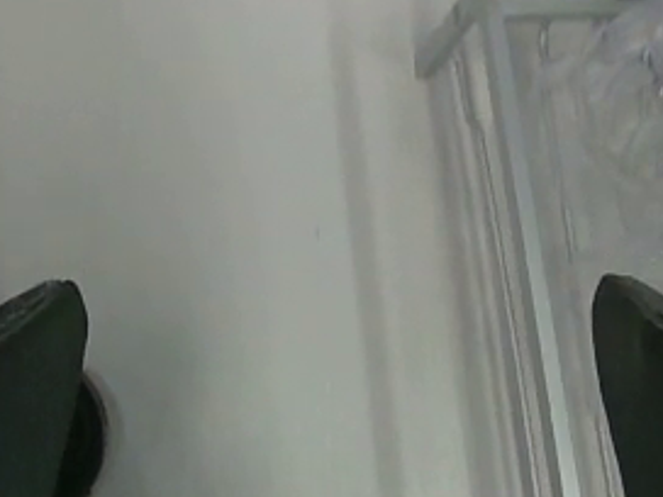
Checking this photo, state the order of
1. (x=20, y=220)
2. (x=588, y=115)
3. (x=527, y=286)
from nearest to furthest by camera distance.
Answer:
1. (x=527, y=286)
2. (x=588, y=115)
3. (x=20, y=220)

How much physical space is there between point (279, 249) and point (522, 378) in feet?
0.394

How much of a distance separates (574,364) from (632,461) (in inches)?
11.74

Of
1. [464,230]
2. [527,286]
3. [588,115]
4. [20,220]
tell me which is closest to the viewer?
[527,286]

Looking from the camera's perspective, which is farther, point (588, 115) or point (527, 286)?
point (588, 115)

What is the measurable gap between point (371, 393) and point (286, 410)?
0.037 meters

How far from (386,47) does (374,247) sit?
0.094m

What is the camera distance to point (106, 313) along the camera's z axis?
0.399 meters

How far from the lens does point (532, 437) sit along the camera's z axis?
0.417 meters

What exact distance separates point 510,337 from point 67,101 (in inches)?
8.66

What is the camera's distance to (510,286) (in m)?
0.423

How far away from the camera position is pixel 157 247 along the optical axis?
0.406 meters

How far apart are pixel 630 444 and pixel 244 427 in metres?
0.281

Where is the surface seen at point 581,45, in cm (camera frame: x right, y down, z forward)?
(11.9, -9.7, 44.6)

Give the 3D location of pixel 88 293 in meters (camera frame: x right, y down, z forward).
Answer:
(-0.101, 0.018, 0.399)

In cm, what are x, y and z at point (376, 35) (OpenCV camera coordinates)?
(2.1, -9.9, 43.7)

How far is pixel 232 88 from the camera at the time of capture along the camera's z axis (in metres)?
0.423

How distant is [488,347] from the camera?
0.421 m

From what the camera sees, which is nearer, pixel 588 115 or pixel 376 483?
pixel 588 115

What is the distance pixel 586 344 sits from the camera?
16.77 inches

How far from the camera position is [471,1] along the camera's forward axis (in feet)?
1.179

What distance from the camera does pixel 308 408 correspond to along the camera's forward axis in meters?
0.406

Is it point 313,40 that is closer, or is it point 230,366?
point 230,366
